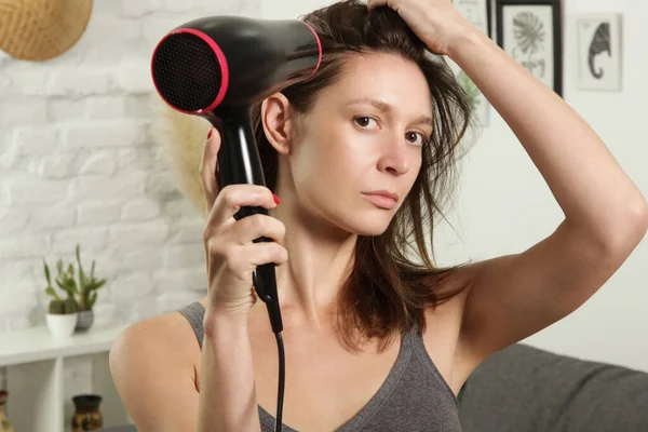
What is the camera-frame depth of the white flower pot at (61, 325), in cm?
299.6
